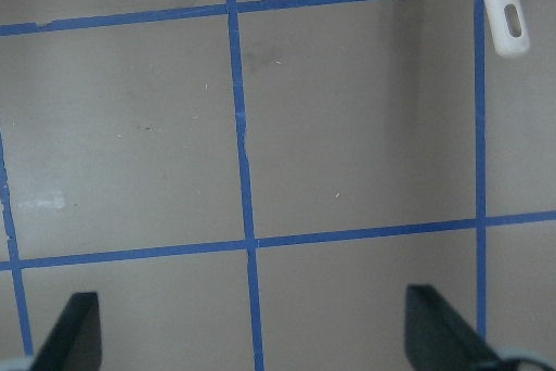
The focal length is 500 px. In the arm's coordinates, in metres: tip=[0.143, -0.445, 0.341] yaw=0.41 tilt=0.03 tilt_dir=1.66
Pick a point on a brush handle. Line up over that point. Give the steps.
Brush handle: at (504, 9)
Spot straight below the gripper: (223, 149)
Gap right in the image: about 0.227 m
Gap up in the image: about 0.121 m
Image right, in the arm's axes = (cos(yaw), sin(yaw)) = (cos(0.41), sin(0.41)) = (0.917, 0.399)
Image up, in the arm's axes = (-sin(yaw), cos(yaw)) = (-0.399, 0.917)
Move = gap right * image right + gap up * image up = 0.227 * (0.917, 0.399) + 0.121 * (-0.399, 0.917) = (0.160, 0.202) m
Target = tip + move = (0.143, -0.445) + (0.160, 0.202) = (0.303, -0.243) m
Length of the move = sqrt(0.160^2 + 0.202^2) = 0.258 m
Already lined up (within 0.02 m)? 0.258 >= 0.02, so no
